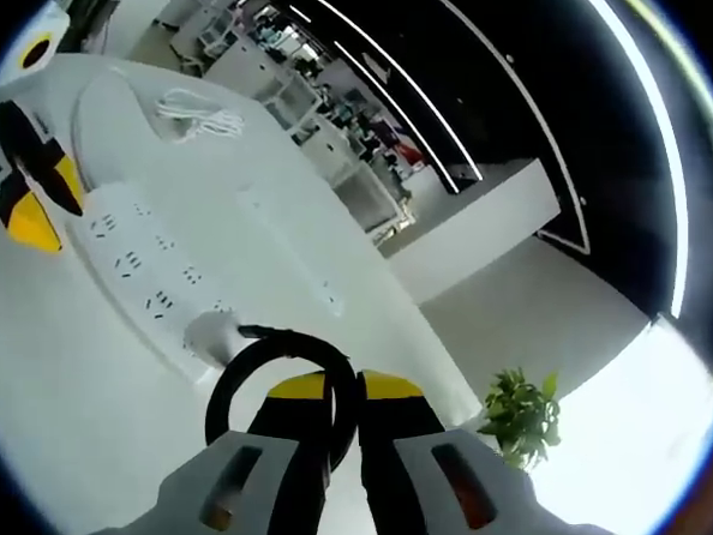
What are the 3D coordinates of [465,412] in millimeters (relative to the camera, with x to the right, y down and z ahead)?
(473, 624, 900)

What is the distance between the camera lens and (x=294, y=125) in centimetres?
198.9

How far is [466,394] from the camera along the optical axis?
3.578ft

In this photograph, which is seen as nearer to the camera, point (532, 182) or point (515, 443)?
point (515, 443)

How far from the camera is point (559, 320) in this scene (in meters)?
1.68

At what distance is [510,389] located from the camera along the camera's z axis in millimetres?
613

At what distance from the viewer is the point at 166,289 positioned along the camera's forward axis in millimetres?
203

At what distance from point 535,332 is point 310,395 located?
2.42m

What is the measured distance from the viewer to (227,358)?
228mm

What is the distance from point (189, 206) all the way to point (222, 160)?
18.0cm

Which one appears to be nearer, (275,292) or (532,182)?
(275,292)

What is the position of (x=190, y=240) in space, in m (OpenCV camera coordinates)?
(-0.200, -0.032, 0.259)

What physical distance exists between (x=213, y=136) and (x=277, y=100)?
2.04m

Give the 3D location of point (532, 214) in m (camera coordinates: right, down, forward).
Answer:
(1.796, -0.533, 2.107)

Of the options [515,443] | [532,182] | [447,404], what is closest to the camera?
[515,443]

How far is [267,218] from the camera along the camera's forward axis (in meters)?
0.44

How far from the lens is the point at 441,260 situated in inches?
94.38

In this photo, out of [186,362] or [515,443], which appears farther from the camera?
[515,443]

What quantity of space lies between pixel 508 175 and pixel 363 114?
3191 mm

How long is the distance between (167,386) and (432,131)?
499.1 centimetres

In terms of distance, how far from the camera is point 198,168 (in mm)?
332

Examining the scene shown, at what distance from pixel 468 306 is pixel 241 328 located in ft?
9.39

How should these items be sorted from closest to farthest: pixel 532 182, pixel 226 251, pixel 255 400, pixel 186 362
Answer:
pixel 186 362
pixel 255 400
pixel 226 251
pixel 532 182
